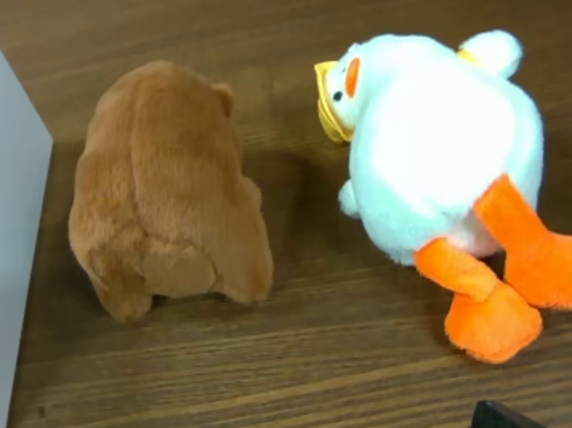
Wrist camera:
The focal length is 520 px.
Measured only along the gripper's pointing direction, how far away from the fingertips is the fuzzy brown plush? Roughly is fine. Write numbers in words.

one hundred five millimetres

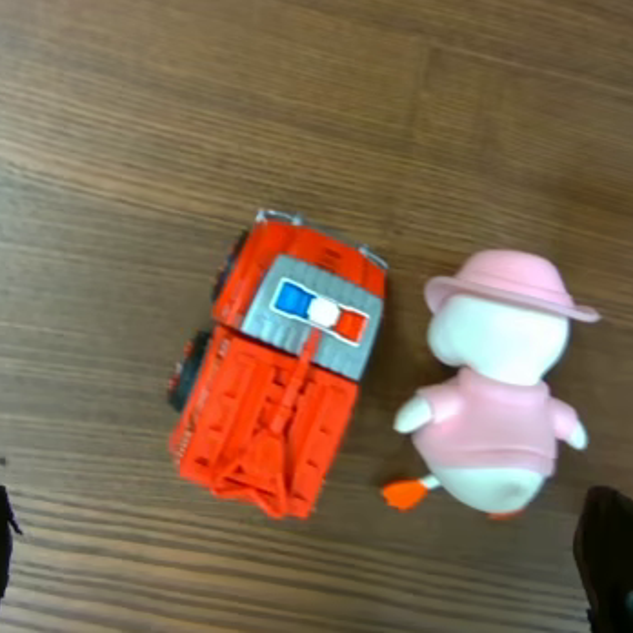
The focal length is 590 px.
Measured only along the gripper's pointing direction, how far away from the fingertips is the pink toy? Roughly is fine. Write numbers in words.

one hundred nine millimetres

